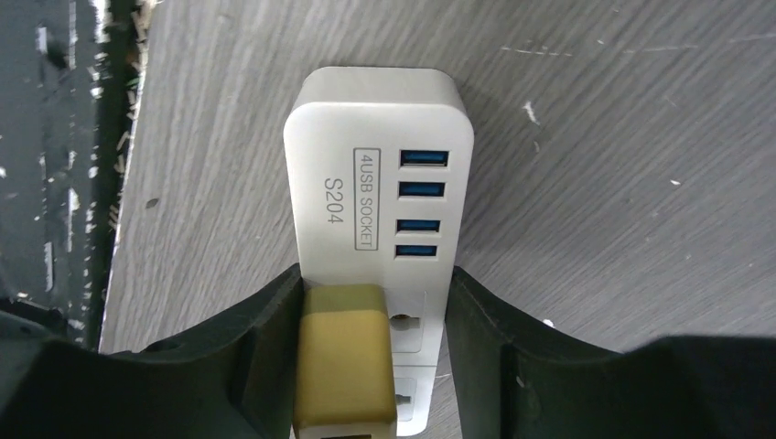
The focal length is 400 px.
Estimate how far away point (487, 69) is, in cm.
11.8
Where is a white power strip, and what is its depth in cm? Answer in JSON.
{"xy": [378, 134], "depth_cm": 9.9}
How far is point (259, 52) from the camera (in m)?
0.122
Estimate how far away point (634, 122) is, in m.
0.122
